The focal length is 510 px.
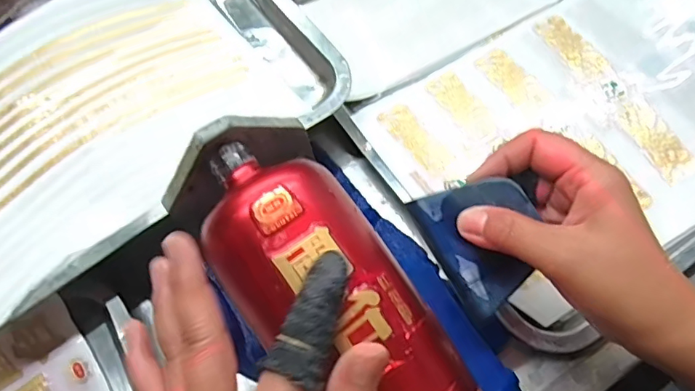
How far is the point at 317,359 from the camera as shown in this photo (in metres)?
0.209

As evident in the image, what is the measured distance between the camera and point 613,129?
39.2 cm

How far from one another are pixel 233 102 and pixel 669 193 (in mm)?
320

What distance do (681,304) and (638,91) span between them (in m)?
0.231

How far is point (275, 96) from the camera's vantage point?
14.63 inches

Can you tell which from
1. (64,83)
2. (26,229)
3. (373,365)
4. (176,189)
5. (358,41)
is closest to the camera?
(373,365)

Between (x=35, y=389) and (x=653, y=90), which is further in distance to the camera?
(x=653, y=90)

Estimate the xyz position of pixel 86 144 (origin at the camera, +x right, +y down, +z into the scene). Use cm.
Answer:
(-19.2, -3.7, 37.5)

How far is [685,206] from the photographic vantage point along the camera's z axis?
35.7cm

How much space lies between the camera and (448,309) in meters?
0.305

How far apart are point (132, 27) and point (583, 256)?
14.55 inches

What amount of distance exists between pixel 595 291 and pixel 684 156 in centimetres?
20.2

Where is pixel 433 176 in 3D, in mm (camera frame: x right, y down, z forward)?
(64, -14, 382)

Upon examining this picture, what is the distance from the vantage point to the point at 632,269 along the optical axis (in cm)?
23.7

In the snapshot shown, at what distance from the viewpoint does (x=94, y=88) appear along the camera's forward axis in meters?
0.394

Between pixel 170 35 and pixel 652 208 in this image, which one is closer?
pixel 652 208

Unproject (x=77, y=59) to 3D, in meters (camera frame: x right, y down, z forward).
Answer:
(-0.212, -0.107, 0.402)

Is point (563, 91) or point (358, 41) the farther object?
point (358, 41)

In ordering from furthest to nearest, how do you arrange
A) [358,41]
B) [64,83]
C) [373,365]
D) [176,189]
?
[358,41] > [64,83] > [176,189] > [373,365]

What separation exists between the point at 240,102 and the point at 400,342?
21.6 cm

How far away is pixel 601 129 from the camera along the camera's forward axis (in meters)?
0.393

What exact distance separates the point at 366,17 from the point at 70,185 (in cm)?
28.1

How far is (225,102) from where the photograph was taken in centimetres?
37.5
